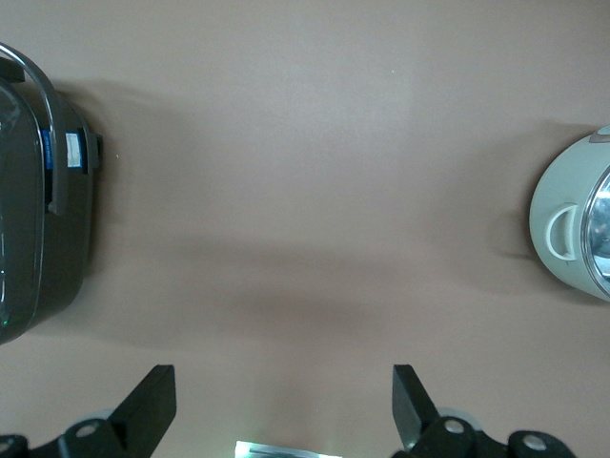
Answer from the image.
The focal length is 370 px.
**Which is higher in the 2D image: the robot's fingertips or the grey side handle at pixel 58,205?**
The grey side handle at pixel 58,205 is higher in the 2D image.

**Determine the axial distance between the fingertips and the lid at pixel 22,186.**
Around 26.7 centimetres forward.

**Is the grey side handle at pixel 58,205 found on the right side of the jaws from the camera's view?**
nope

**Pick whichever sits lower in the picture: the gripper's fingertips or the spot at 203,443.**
The spot at 203,443 is lower in the picture.

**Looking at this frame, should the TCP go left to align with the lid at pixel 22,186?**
yep

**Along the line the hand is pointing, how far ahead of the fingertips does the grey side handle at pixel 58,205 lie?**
Looks like 29.5 centimetres.

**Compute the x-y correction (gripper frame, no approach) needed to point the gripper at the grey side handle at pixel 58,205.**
Move 29.8 centimetres left and 7.1 centimetres up.

